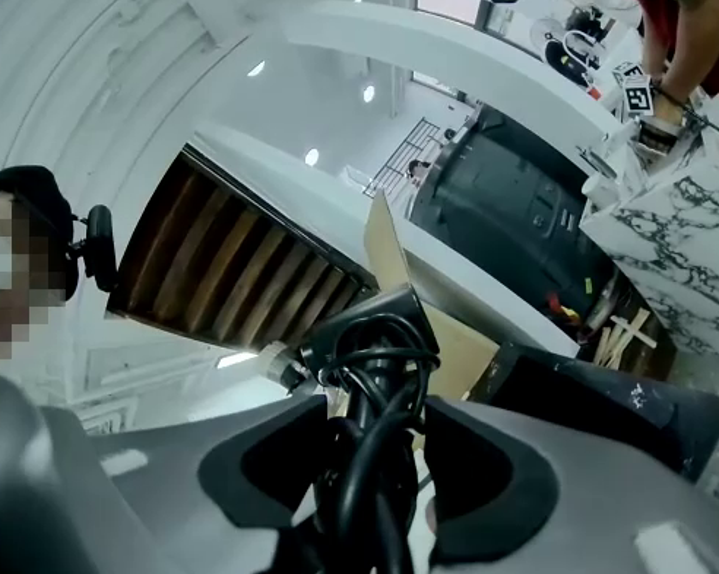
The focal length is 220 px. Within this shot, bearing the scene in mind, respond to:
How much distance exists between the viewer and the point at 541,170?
0.778 meters

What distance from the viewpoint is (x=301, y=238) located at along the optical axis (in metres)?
1.915

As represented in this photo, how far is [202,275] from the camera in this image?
5.282 feet

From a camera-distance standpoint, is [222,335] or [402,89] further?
[402,89]

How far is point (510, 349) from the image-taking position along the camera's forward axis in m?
0.445

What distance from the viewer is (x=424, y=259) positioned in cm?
73.6

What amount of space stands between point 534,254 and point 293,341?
2.313m

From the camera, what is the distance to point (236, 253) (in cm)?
162.7

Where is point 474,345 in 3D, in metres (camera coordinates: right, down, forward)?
(0.287, 0.148, 0.504)

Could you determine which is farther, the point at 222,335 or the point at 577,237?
the point at 222,335

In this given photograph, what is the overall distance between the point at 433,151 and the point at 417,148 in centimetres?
45.1

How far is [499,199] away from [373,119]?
5826 mm

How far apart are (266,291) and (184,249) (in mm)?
803

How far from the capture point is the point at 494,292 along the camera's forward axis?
2.275 feet

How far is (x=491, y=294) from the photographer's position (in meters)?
0.694

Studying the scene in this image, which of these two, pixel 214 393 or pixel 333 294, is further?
pixel 214 393

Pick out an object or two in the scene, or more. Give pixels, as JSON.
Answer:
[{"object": "marble table", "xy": [705, 257]}, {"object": "black hair dryer", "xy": [405, 313]}]

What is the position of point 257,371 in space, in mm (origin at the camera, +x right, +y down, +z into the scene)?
(-912, 752, 1826)
